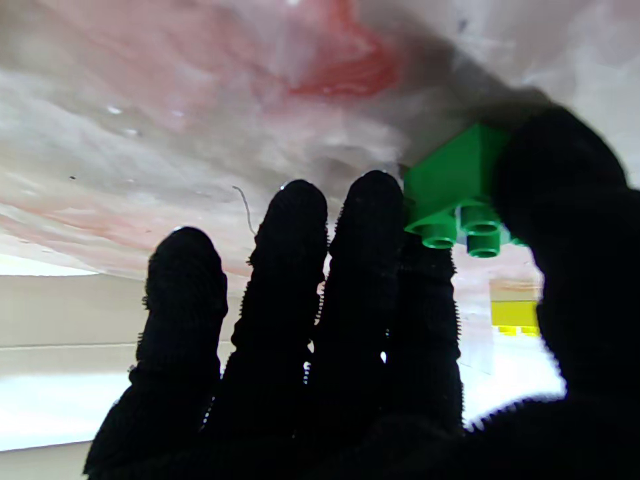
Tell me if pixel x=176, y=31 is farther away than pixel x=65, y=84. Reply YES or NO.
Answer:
NO
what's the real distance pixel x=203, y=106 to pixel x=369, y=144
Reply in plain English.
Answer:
About 1.8 inches apart.
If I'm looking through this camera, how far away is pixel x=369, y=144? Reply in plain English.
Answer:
Roughly 4.0 inches from the viewpoint.
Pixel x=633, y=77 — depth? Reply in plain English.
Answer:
Pixel x=633, y=77 sits about 2.8 inches away.
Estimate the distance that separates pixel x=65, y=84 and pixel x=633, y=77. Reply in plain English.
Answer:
Close to 5.2 inches.
